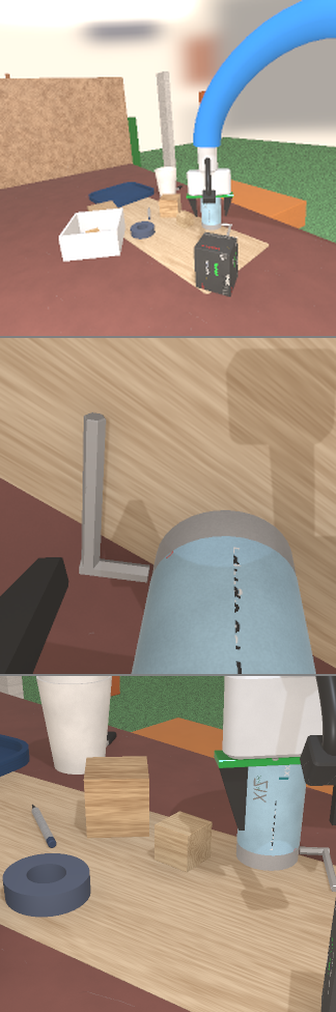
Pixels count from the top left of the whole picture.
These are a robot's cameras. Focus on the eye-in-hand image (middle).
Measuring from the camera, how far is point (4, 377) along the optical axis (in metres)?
0.136

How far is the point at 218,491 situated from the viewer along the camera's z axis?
15.2 cm

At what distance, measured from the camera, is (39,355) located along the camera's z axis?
0.427ft

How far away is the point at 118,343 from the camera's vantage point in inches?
4.91

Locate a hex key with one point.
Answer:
[95, 508]

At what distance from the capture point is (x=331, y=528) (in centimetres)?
15.6

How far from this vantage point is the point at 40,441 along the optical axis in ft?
0.486

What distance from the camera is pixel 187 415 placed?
0.136 metres
